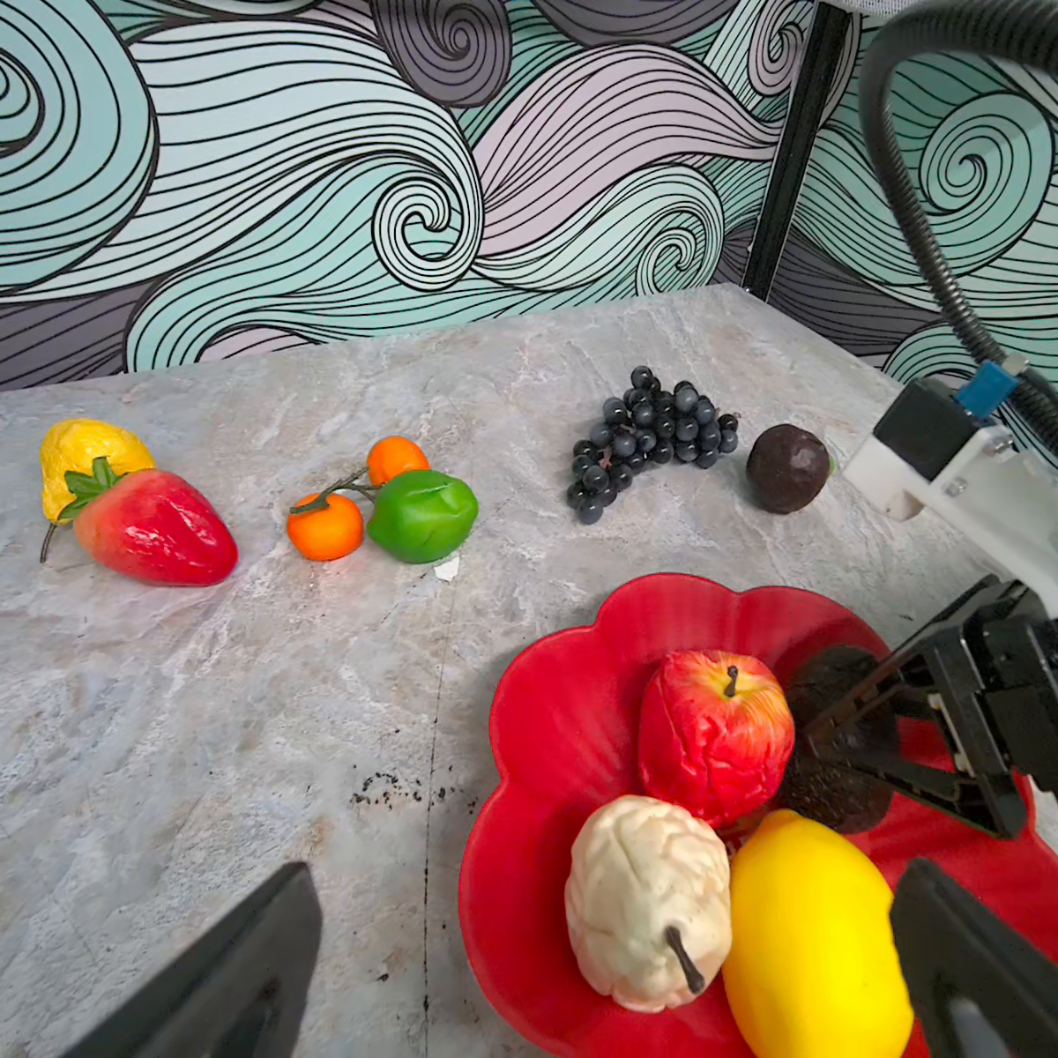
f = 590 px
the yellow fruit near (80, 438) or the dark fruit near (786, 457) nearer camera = the yellow fruit
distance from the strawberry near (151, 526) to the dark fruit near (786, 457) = 400 mm
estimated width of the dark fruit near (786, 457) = 58 mm
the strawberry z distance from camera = 321 mm
